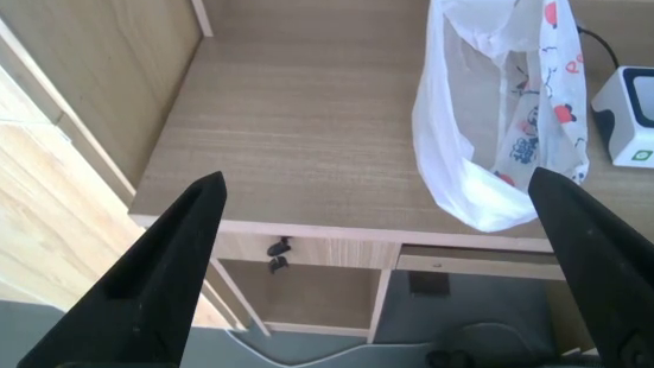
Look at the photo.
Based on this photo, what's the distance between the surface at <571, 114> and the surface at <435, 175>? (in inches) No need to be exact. They're about 7 in apart.
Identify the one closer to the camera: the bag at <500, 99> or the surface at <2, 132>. It looks like the surface at <2, 132> is nearer.
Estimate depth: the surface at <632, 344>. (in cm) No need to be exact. 8 cm from the camera.
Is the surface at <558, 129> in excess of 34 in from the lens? No
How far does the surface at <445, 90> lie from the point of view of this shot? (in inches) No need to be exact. 15 in.
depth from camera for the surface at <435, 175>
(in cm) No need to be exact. Roughly 40 cm.
